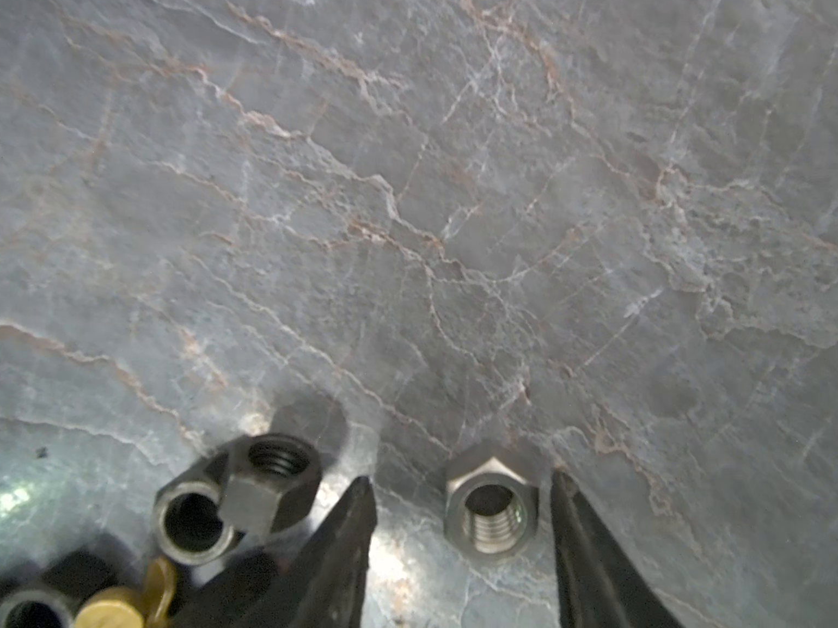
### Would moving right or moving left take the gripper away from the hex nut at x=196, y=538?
Right.

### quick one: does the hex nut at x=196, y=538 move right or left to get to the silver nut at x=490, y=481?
Right.

